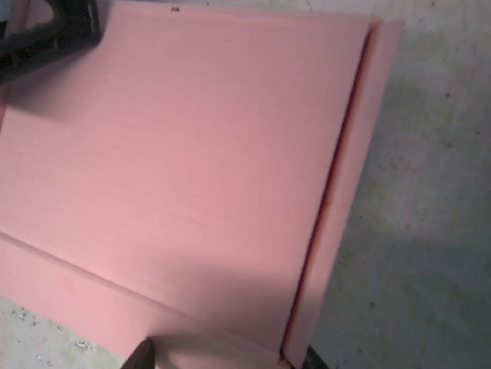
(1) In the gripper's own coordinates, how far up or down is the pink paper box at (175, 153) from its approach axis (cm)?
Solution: 6.8 centimeters up
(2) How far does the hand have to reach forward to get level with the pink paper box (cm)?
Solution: 2.1 centimeters
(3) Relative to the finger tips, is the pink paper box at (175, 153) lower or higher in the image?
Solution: higher
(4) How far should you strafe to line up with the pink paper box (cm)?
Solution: 1.4 centimeters to the left
